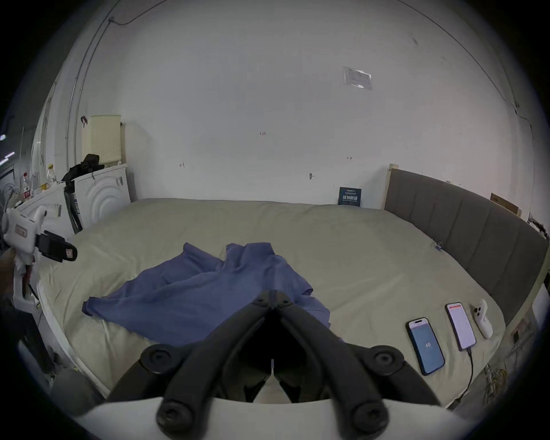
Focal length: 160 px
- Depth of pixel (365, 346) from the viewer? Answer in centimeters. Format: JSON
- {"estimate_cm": 22.2}
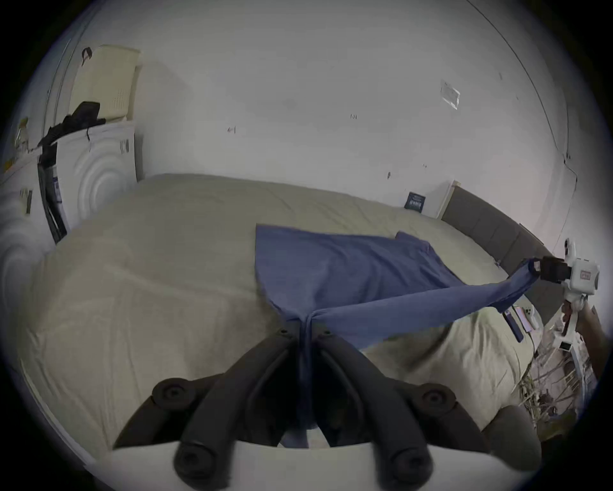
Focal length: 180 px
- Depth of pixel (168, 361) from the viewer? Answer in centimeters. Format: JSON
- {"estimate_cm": 15.5}
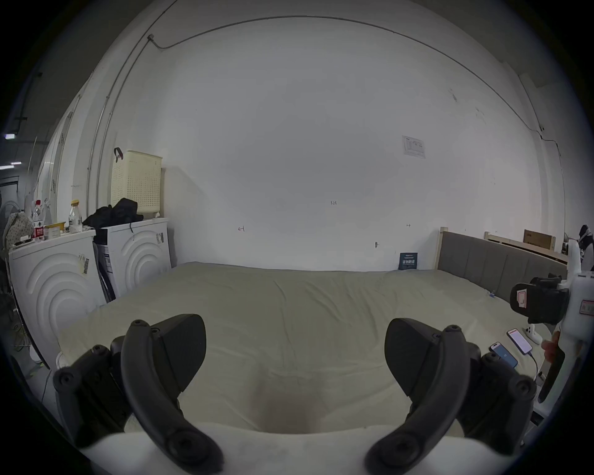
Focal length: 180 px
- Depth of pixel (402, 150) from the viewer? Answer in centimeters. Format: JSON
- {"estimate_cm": 108.7}
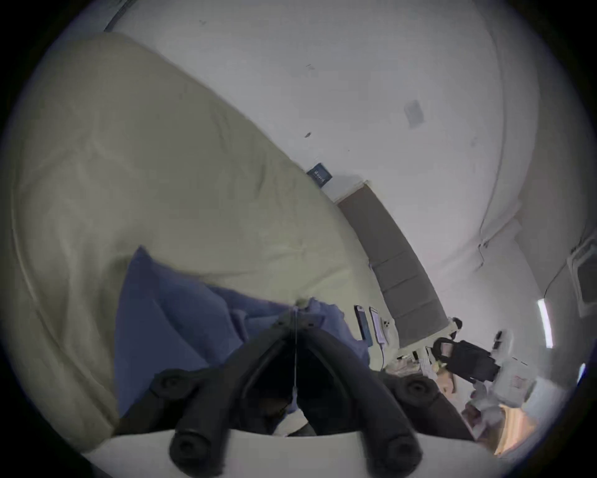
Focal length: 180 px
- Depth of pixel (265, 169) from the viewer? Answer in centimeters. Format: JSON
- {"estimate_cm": 53.3}
